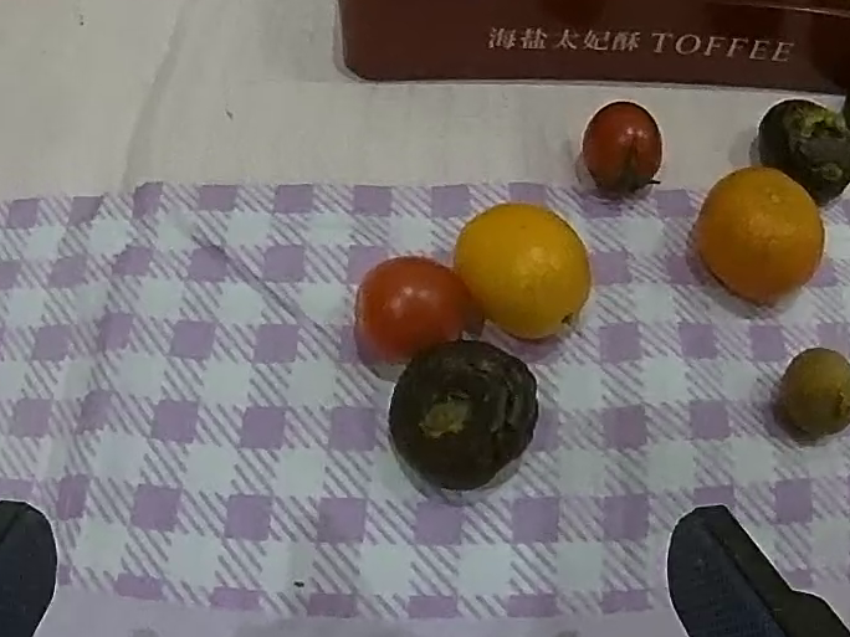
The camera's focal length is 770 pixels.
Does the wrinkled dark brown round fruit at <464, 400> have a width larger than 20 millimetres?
yes
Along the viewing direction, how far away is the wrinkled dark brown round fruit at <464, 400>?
20.5 centimetres
